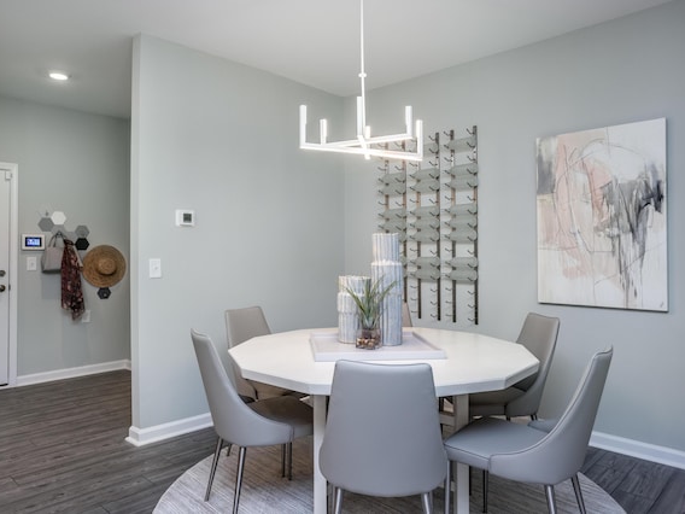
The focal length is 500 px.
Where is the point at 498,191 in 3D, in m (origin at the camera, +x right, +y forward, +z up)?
(1.10, 3.55, 0.46)

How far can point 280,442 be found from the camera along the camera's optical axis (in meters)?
2.11

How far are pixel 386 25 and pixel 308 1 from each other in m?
0.55

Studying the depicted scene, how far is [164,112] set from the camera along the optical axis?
3266 mm

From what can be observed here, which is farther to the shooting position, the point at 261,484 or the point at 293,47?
the point at 293,47

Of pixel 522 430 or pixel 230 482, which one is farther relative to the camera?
pixel 230 482

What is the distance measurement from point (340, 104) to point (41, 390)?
3.63 meters

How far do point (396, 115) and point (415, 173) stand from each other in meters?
0.56

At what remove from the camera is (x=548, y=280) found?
3.30 m

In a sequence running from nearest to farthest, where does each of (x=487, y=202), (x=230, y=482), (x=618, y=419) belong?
(x=230, y=482) < (x=618, y=419) < (x=487, y=202)

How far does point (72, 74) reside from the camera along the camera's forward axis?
12.7ft

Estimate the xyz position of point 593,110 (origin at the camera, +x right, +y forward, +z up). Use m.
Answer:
(1.55, 3.13, 0.90)

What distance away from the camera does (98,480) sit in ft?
8.47

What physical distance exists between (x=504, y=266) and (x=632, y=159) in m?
1.02

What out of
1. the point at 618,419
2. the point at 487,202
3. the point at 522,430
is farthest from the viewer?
the point at 487,202

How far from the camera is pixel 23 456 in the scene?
289 centimetres

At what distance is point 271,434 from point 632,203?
2.40 m

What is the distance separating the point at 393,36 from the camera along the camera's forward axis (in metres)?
3.25

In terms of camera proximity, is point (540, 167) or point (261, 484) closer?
point (261, 484)

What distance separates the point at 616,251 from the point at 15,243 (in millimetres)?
4780

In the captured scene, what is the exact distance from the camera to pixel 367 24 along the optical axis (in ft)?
10.1

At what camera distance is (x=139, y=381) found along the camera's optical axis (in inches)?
124

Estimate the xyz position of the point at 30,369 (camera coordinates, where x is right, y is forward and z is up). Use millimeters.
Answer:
(-2839, 4531, -1027)
